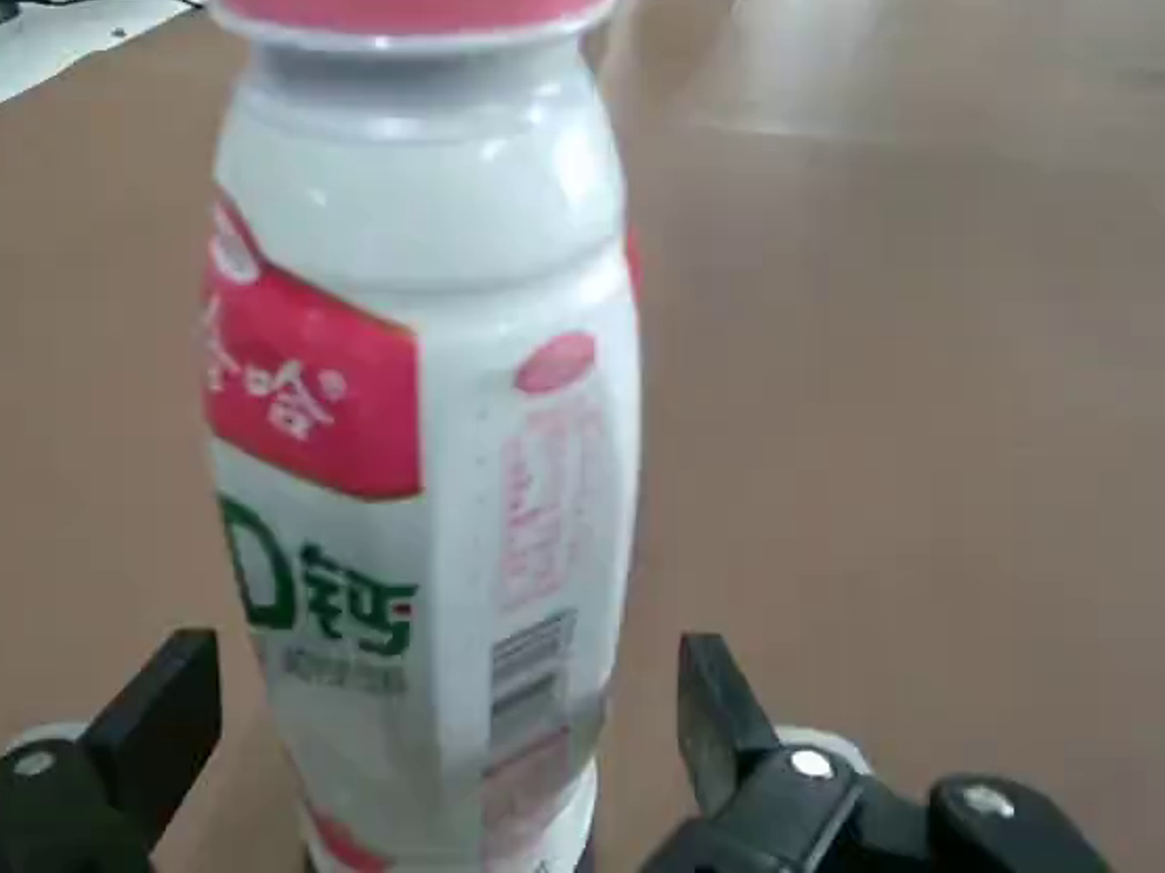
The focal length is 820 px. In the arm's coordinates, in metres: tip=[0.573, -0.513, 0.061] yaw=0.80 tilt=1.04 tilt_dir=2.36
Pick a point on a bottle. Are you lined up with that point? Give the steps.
Bottle: at (420, 322)
Spot straight below the gripper: (461, 801)
Offset right in the image: about 0.001 m
Offset up in the image: about -0.025 m (as if seen from straight overhead; perspective puts the point's pixel above the landing spot)
Image right, in the arm's axes = (cos(yaw), sin(yaw)) = (cos(0.80), sin(0.80)) = (0.697, 0.717)
Image up, in the arm's axes = (-sin(yaw), cos(yaw)) = (-0.717, 0.697)
Move = offset right * image right + offset up * image up = 0.001 * (0.697, 0.717) + (-0.025) * (-0.717, 0.697) = (0.019, -0.017) m
Goal = tip + move = (0.573, -0.513) + (0.019, -0.017) = (0.592, -0.530) m
Length of the move = sqrt(0.019^2 + (-0.017)^2) = 0.025 m
Lined up (within 0.02 m)? 0.025 >= 0.02, so no
